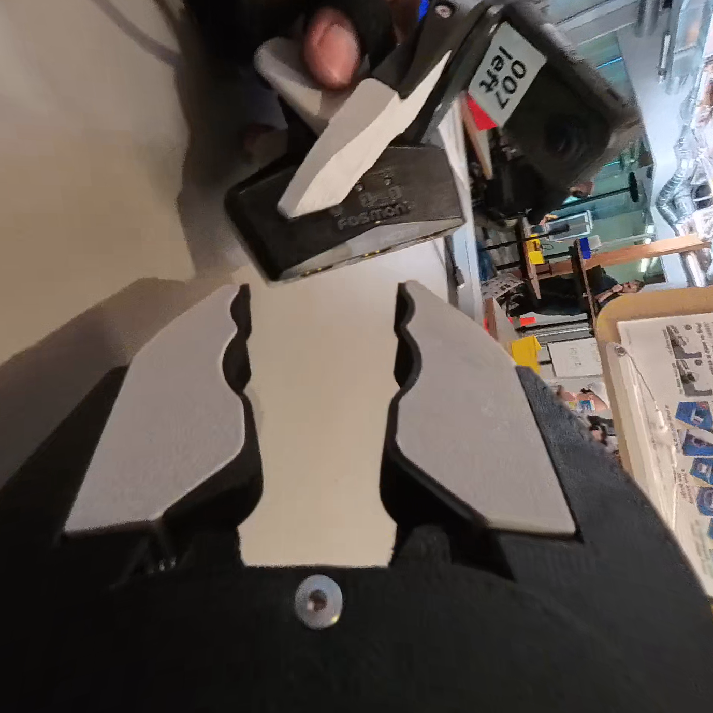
How far off is the spot at x=1, y=177 from whoever took this picture? Tell me briefly. Maybe 10 cm.
How far off is the spot at x=602, y=405 from whoever took this picture? Tell me briefly. Maybe 376 cm.
How far off is the spot at x=14, y=645 from whoever took this picture? Tell me briefly. Maybe 5 cm.
